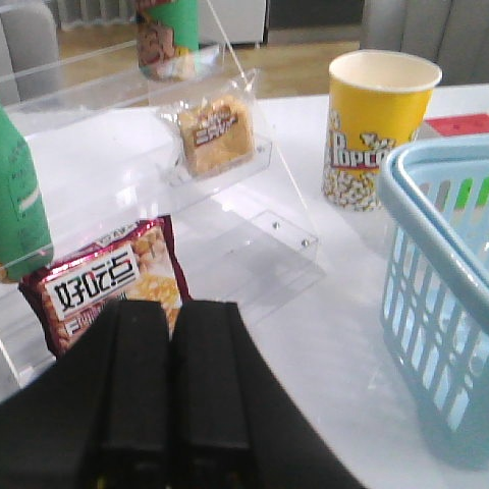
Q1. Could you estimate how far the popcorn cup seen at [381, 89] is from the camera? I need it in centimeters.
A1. 53.2 cm

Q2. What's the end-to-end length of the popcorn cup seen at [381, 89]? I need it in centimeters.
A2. 19.3 cm

